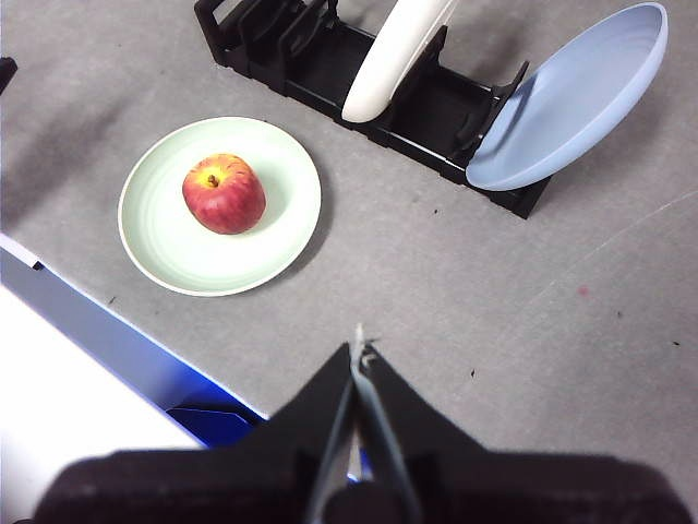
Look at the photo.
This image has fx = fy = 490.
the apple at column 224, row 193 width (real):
6.8 cm
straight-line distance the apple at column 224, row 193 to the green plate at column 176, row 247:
9.0 cm
